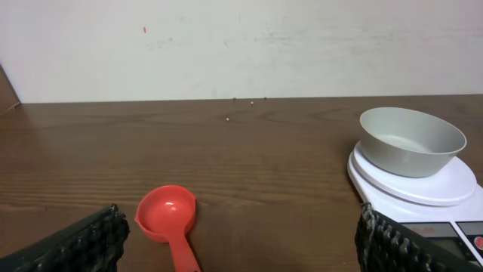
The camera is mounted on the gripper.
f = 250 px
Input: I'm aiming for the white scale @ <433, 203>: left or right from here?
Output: right
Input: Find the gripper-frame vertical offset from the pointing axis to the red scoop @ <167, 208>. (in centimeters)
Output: 13.5 cm down
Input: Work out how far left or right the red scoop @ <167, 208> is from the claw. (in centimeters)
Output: 9.2 cm to the left
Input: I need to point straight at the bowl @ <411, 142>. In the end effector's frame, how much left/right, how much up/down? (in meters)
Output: 0.246 m to the right; 0.093 m down
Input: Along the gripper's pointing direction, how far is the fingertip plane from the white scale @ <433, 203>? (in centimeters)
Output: 14.2 cm
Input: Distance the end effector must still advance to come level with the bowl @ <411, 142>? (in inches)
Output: 9.7 in
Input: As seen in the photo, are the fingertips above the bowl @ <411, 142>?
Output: no
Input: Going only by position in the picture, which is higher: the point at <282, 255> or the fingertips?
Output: the fingertips
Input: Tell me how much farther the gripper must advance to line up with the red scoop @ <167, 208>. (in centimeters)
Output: 15.6 cm
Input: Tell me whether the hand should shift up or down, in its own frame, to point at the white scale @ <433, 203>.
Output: down
